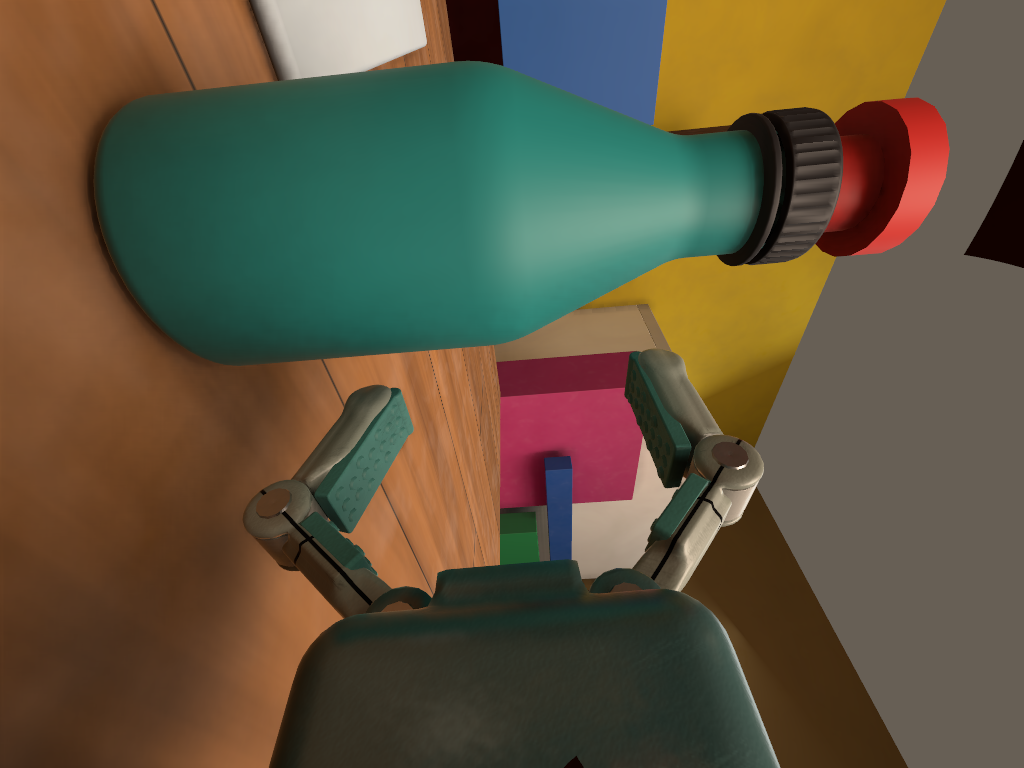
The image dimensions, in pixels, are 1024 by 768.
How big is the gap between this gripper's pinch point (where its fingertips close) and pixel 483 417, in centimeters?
54.8

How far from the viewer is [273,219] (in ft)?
0.243

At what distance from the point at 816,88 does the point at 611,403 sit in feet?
4.083

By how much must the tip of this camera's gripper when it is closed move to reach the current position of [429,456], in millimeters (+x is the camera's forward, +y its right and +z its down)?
(188, -57, 52)

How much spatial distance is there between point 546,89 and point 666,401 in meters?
0.069

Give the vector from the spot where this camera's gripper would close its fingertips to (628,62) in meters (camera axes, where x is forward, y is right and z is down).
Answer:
(0.889, 0.276, -0.756)

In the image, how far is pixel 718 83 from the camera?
137.1cm

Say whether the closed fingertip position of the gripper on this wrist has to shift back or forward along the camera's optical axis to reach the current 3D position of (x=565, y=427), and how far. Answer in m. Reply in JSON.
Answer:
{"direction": "forward", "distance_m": 1.131}

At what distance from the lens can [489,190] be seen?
73 mm

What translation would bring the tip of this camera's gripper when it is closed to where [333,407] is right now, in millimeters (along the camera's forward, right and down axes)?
(45, -66, 9)

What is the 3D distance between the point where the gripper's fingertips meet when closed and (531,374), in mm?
1113

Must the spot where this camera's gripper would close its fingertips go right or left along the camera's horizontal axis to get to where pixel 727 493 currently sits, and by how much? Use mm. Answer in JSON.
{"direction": "right", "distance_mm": 45}

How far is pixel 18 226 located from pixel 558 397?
112.8 centimetres

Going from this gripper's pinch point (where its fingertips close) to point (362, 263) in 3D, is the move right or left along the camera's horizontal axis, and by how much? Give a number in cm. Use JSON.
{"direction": "left", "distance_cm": 2.4}

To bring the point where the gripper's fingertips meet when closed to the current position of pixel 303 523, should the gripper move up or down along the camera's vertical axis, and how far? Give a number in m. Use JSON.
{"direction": "down", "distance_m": 0.027}

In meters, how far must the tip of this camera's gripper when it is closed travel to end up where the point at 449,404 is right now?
0.284

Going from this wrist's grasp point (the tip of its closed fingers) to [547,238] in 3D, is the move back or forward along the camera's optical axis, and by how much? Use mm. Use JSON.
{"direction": "back", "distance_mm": 41}

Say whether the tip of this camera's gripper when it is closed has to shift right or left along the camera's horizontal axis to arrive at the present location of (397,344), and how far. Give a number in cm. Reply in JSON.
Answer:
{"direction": "left", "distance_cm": 2.3}

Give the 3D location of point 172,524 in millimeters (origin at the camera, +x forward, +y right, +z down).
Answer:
(89, -70, 29)

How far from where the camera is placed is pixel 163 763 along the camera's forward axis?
3.26 inches
